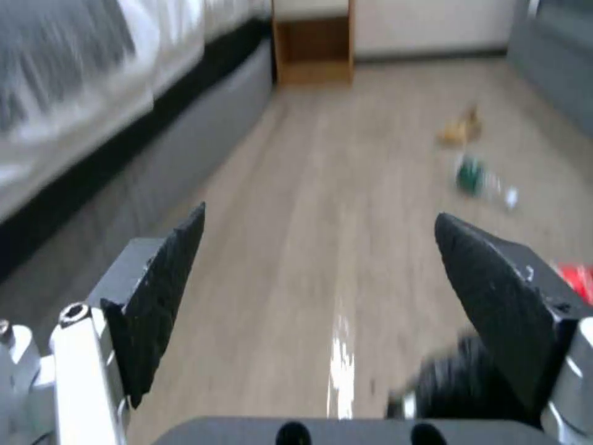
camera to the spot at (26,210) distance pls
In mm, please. 487 millimetres
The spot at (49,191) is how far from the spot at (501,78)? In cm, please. 175.8 centimetres
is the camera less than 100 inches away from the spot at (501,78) yep
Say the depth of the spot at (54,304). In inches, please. 24.4 inches
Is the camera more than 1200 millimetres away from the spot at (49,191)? nope
